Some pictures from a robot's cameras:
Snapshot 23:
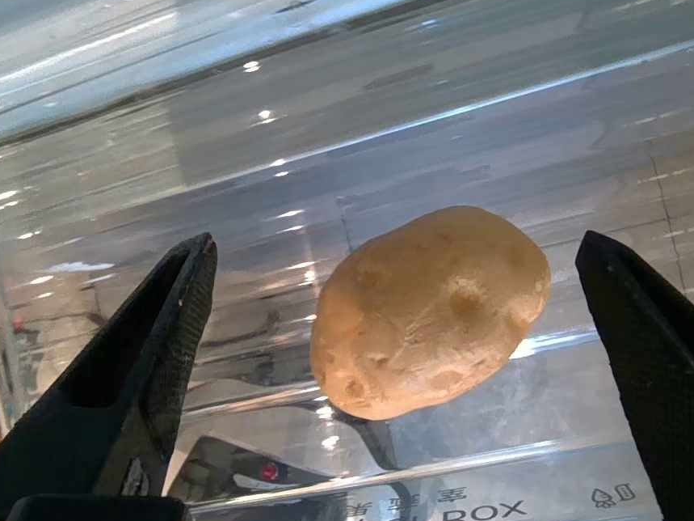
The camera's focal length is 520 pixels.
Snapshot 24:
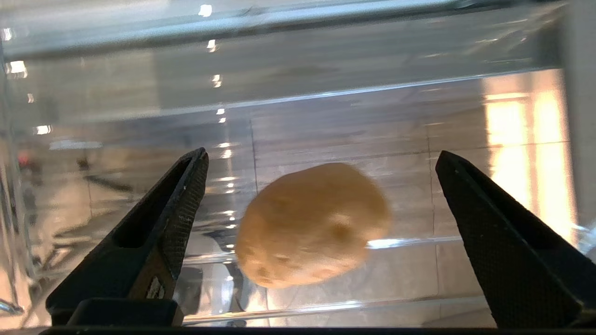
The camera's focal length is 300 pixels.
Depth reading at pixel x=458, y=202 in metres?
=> ~0.105 metres.
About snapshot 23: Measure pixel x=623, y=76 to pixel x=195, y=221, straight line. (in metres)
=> ~0.193 metres.
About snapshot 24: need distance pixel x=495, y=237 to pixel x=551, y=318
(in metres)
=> ~0.023 metres.
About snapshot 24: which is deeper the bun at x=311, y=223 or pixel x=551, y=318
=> The bun at x=311, y=223.
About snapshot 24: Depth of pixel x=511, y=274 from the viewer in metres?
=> ~0.078 metres.
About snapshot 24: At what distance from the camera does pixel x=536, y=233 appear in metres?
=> ~0.078 metres.
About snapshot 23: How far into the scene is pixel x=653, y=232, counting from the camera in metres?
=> ~0.203 metres.
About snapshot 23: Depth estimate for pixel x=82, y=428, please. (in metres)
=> ~0.071 metres.
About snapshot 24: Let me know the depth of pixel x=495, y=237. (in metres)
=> ~0.085 metres.
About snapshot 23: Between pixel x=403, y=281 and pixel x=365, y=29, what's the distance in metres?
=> ~0.129 metres.
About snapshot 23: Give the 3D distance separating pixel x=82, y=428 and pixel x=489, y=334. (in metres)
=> ~0.110 metres.
